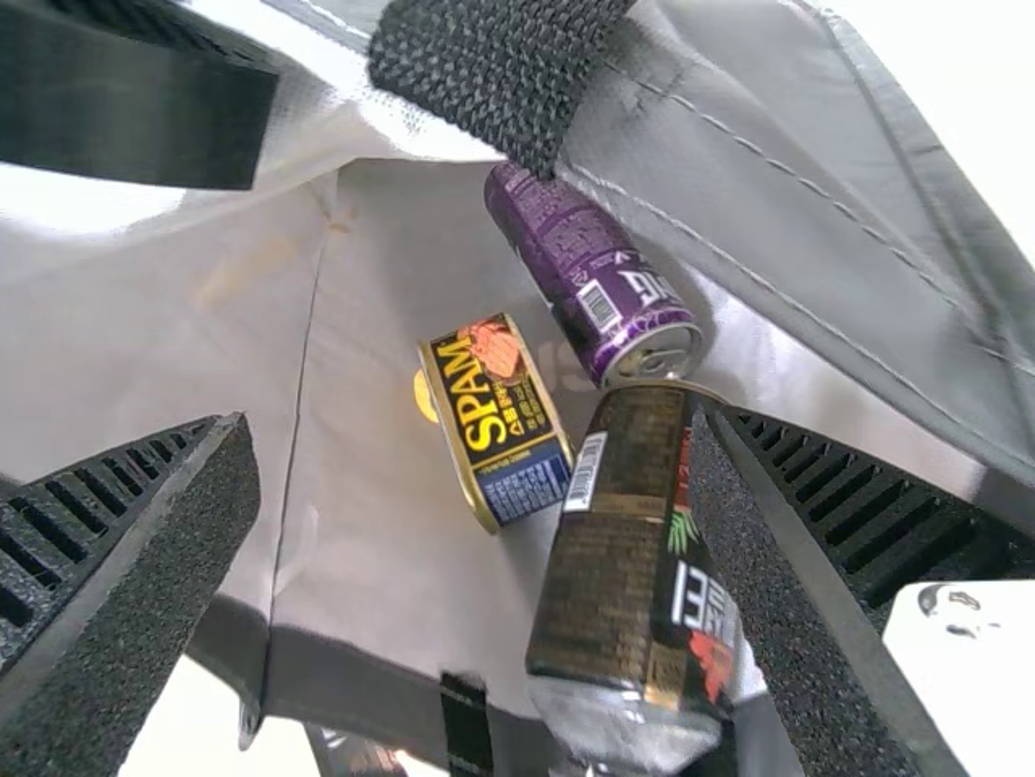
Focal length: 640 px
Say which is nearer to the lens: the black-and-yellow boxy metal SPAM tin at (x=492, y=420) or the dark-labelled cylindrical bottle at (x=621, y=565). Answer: the dark-labelled cylindrical bottle
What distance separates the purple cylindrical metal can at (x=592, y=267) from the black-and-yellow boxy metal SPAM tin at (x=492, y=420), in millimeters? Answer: 87 mm
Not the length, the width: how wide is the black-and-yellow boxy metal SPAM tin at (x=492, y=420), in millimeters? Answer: 48 mm
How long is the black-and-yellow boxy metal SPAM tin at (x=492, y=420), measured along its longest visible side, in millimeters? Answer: 95 mm
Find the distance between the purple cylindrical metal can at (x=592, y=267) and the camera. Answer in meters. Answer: 0.301 m
